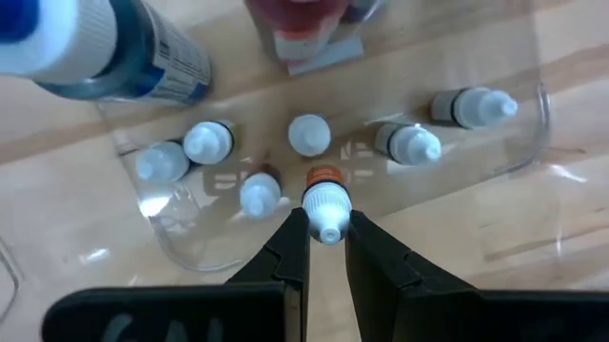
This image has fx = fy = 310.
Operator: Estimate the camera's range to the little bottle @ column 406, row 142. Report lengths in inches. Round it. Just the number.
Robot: 5
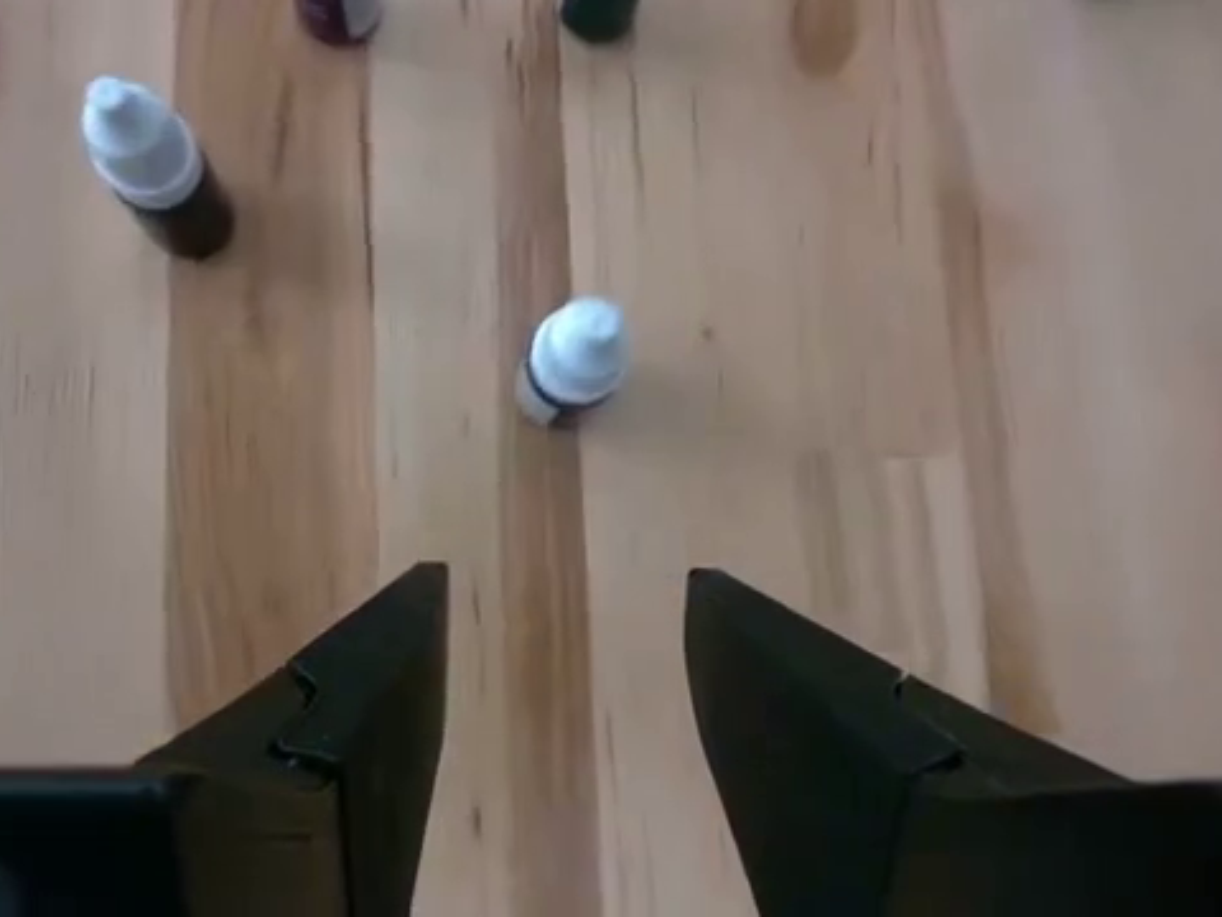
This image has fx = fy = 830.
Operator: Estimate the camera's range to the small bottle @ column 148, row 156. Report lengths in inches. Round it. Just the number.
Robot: 6
